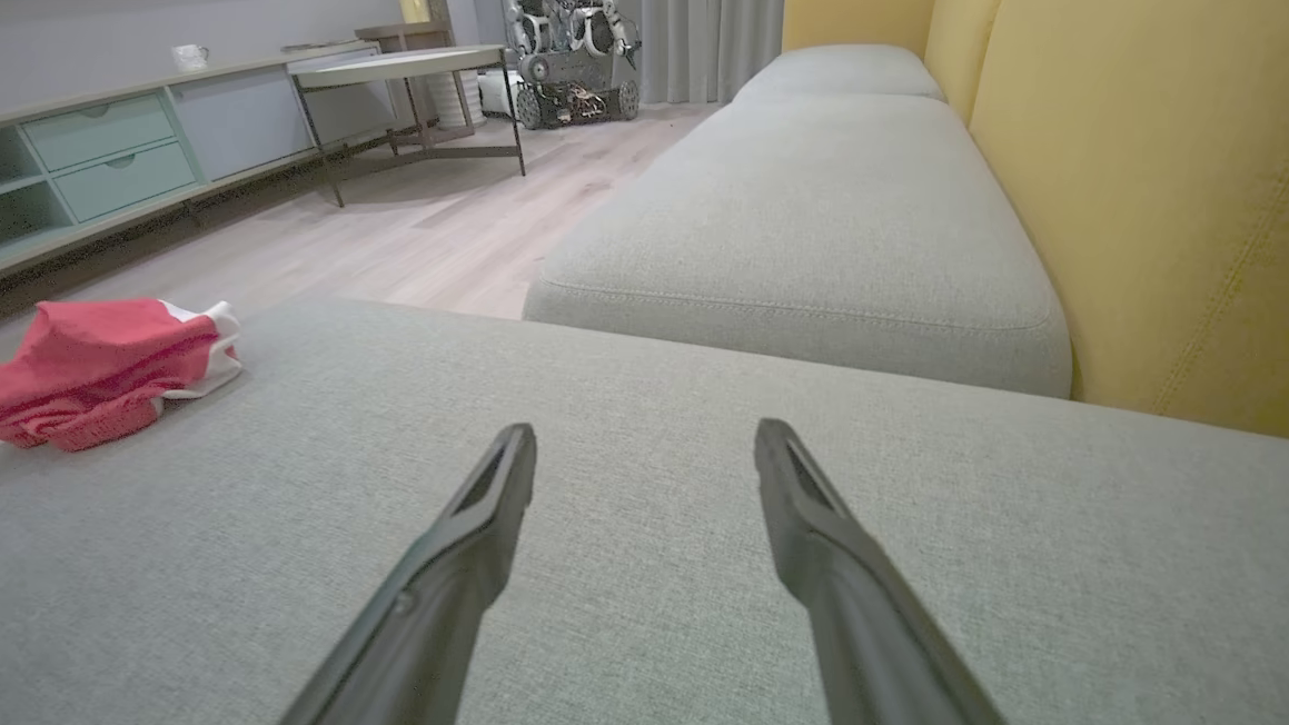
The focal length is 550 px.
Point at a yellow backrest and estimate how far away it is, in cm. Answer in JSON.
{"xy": [1170, 172], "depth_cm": 40.6}
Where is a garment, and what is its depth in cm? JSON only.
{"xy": [92, 373], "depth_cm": 34.6}
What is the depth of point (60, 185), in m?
1.54
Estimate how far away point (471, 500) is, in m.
0.09
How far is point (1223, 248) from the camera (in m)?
0.36
